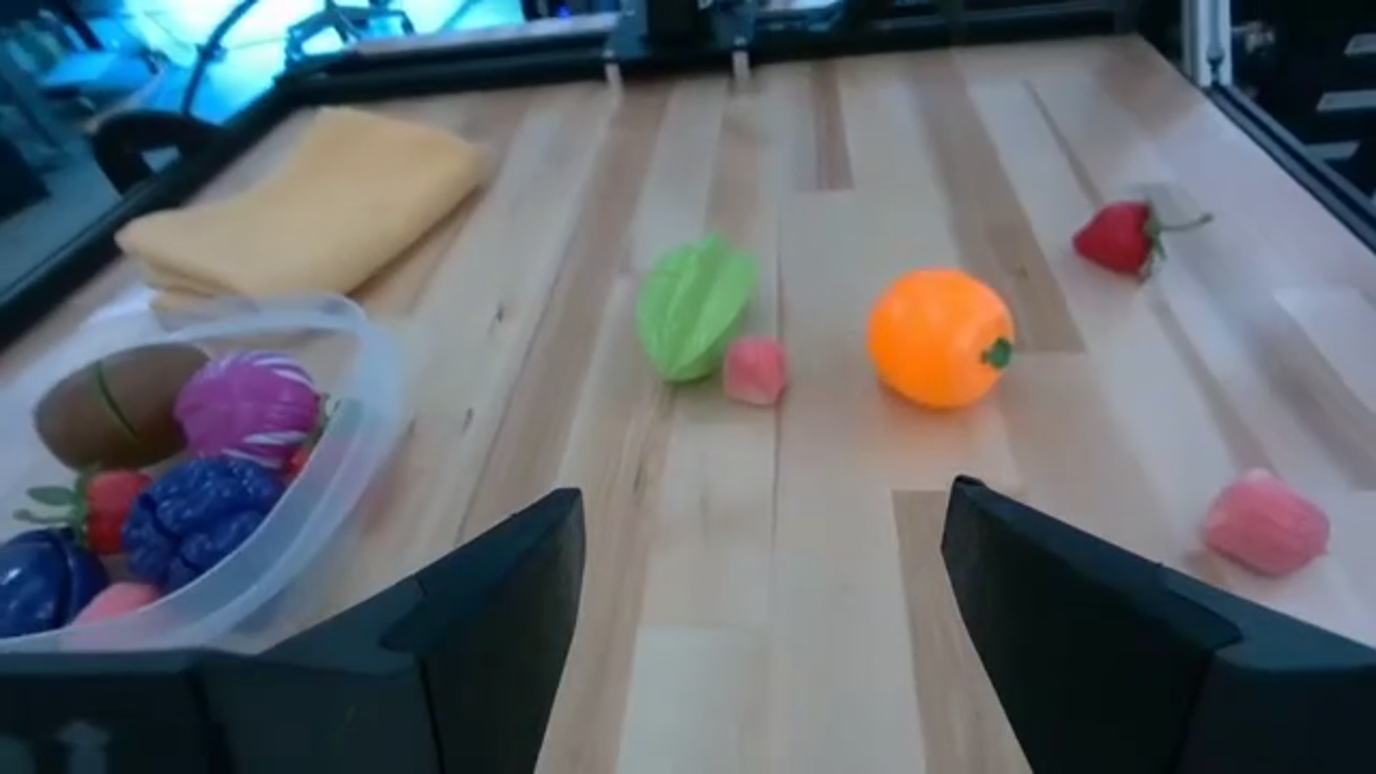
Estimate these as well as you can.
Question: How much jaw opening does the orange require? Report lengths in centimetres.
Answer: 5.5 cm

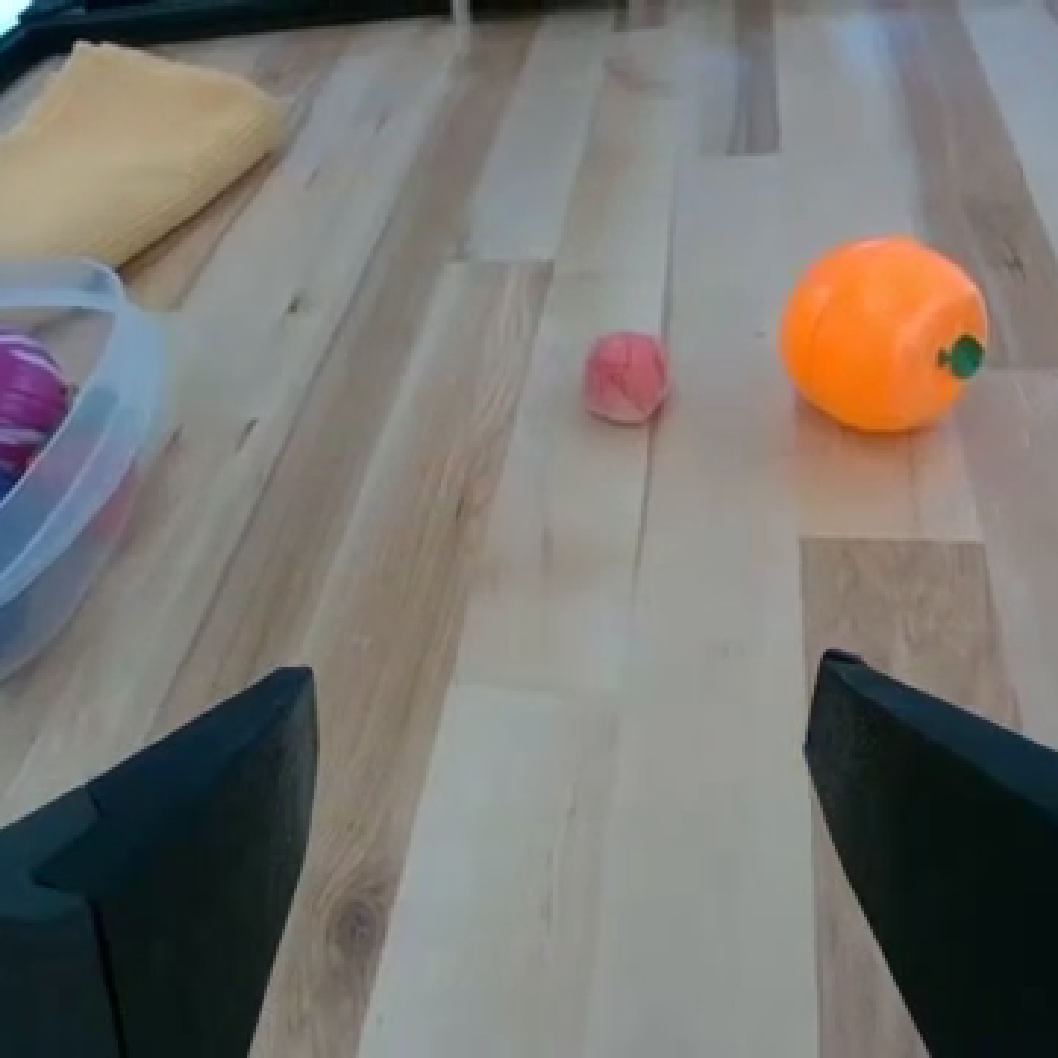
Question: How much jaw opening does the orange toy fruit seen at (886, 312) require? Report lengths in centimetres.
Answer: 5.5 cm

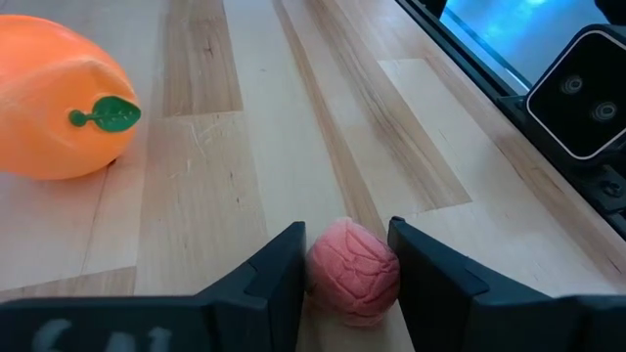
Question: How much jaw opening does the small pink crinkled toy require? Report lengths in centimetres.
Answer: 2.7 cm

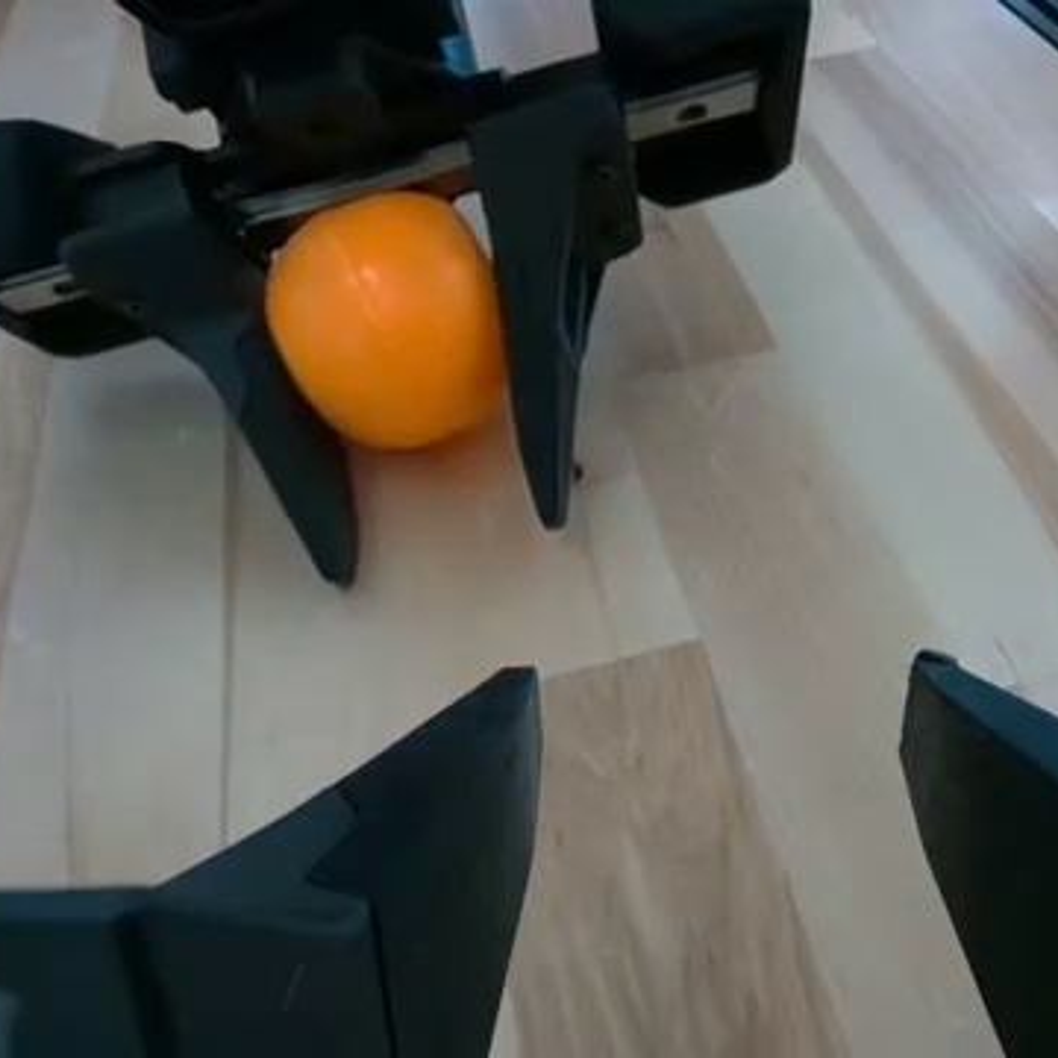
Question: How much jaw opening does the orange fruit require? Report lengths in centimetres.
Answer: 4.4 cm

